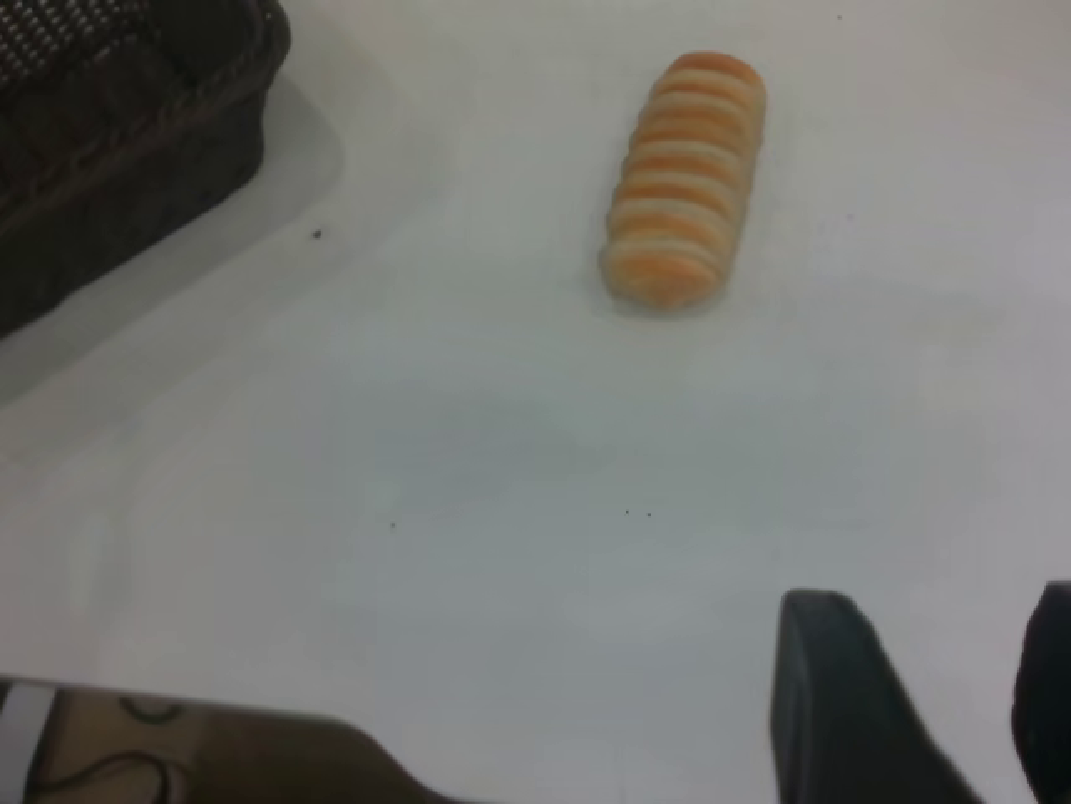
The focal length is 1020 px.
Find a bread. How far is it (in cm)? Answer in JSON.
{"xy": [685, 176], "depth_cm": 48.0}
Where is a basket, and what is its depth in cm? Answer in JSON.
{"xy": [117, 101], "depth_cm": 52.6}
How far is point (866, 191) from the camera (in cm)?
51.9
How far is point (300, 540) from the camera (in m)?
0.462
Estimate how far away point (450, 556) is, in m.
0.452
